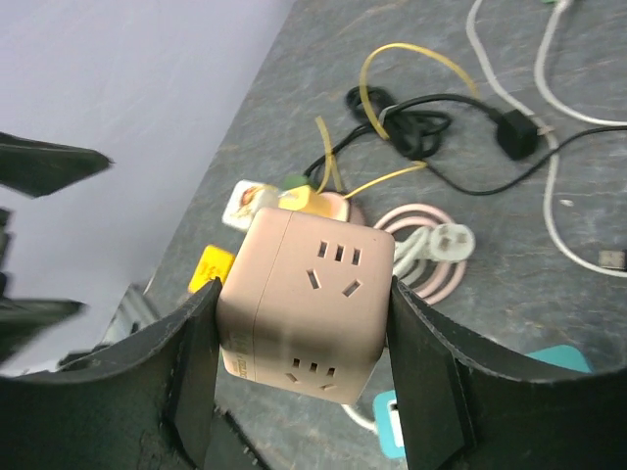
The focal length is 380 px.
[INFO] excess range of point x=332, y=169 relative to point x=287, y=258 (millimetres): 361
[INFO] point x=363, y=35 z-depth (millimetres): 561
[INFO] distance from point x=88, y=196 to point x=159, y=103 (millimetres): 216
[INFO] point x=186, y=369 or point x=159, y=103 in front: point x=186, y=369
